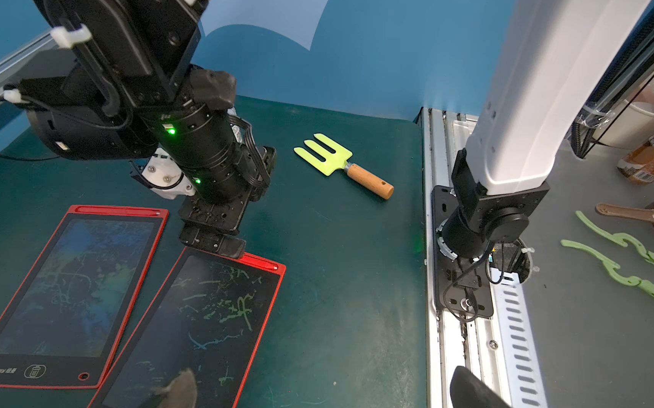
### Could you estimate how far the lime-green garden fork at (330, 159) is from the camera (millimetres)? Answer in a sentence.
The estimated depth of the lime-green garden fork at (330, 159) from the camera is 448 millimetres.

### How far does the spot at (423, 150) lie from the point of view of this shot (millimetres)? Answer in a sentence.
The distance between the lens and the spot at (423, 150) is 482 millimetres.

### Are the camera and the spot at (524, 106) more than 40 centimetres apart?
No

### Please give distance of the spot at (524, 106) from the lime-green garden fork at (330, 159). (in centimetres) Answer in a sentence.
The vector from the spot at (524, 106) to the lime-green garden fork at (330, 159) has a length of 28.9 centimetres.

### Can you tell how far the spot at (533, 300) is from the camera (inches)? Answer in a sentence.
The distance between the lens and the spot at (533, 300) is 13.3 inches.

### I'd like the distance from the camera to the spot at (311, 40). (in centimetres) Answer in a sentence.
The range from the camera to the spot at (311, 40) is 48.2 centimetres.

